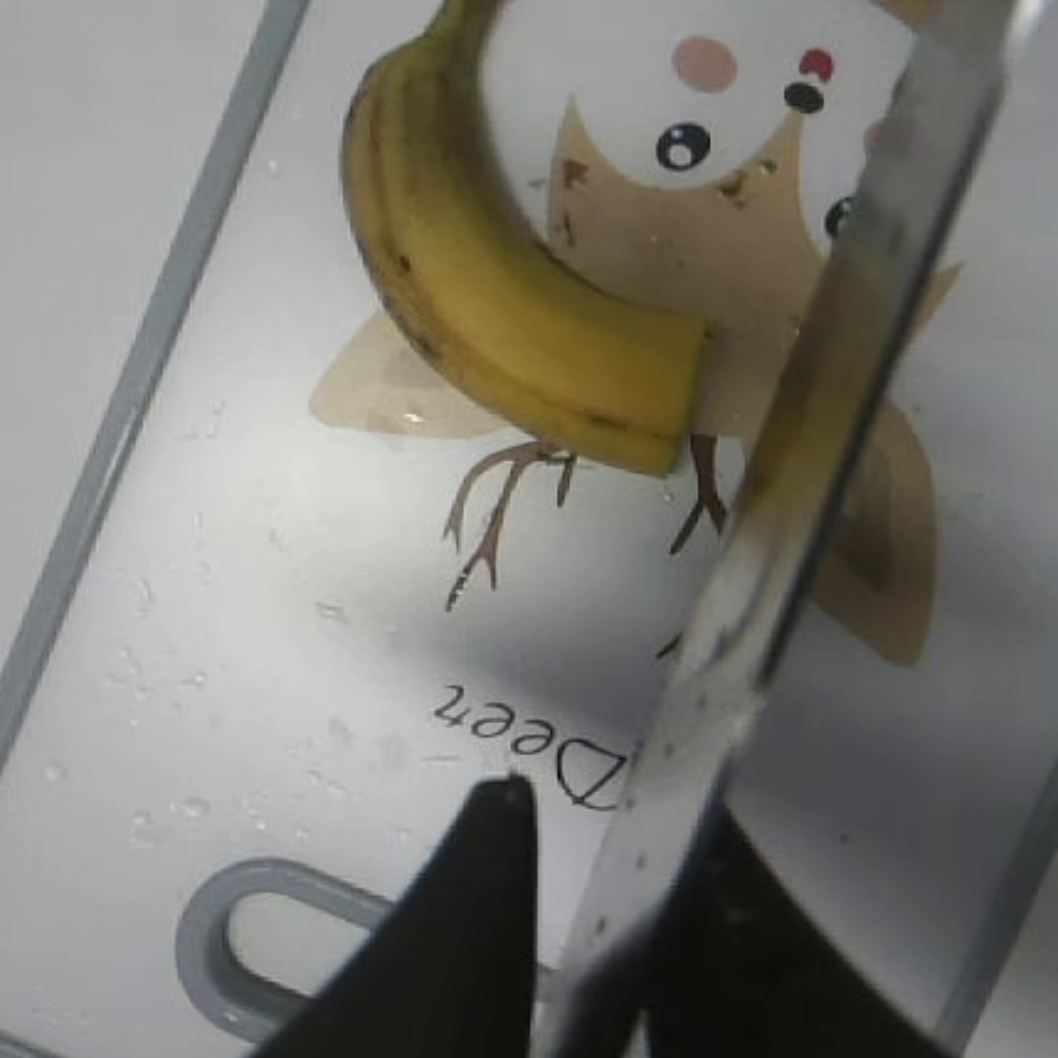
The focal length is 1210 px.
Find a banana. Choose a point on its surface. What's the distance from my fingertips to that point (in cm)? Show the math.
Where the fingertips would meet: at (594, 880), depth: about 12.0 cm
Banana: at (583, 368), depth: about 22.8 cm
Ahead = object depth - fingertip depth = 22.8 - 12.0 = 10.8 cm
Right of the fingertips: about 0.0 cm
Down from the fingertips: about -6.7 cm
Total distance = sqrt(ahead^2 + right^2 + down^2) = sqrt(10.8^2 + 0.0^2 + (-6.7)^2) = 12.7 cm
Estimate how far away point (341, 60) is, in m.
0.254
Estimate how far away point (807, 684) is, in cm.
26.4
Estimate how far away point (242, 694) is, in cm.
26.5
